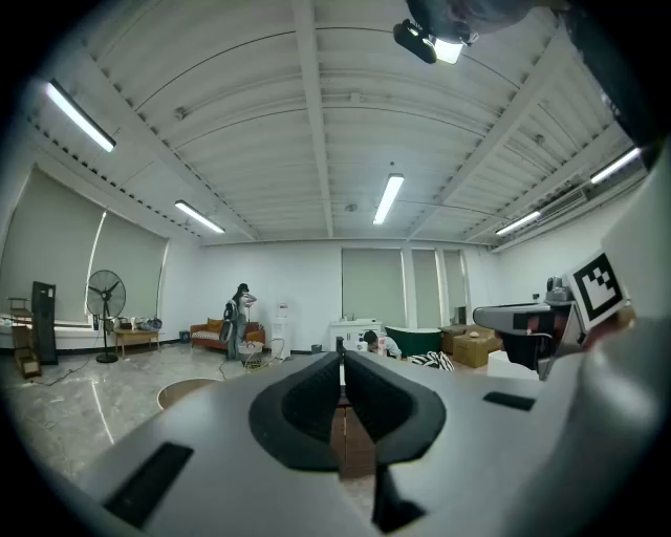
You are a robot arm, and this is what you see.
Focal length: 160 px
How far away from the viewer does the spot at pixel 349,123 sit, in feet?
4.0
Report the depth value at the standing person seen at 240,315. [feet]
8.8
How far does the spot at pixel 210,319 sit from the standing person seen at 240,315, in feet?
4.6
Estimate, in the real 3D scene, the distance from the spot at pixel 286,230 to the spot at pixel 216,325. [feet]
9.3
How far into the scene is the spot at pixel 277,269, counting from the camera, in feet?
11.8
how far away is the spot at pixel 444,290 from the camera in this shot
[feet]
11.4
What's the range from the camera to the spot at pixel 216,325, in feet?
10.0
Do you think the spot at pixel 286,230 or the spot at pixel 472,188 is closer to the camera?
spot at pixel 472,188
